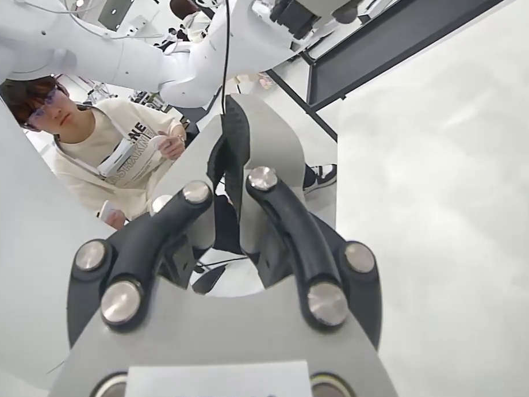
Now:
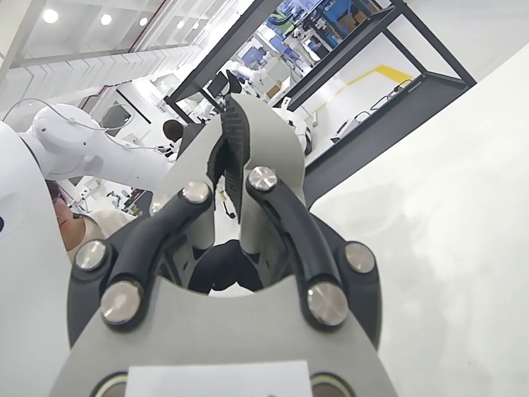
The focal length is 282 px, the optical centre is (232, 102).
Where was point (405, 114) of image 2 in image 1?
out of view
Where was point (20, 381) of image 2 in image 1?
[11, 308]
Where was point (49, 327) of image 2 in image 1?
[34, 250]
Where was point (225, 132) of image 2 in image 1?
on the gripper
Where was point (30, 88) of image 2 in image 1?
out of view
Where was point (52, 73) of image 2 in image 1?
out of view
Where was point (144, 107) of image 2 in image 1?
out of view
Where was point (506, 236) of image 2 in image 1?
out of view
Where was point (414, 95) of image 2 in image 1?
out of view
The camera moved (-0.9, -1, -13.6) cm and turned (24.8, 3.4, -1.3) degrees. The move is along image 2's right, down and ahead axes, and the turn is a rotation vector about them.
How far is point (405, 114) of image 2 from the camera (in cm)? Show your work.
In image 1: out of view, so can't triangulate
Depth by eye ~ 94.0 cm
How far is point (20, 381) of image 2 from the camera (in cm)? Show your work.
In image 1: (11, 308)
Lens distortion: too large to triangulate
Depth by eye ~ 28.6 cm
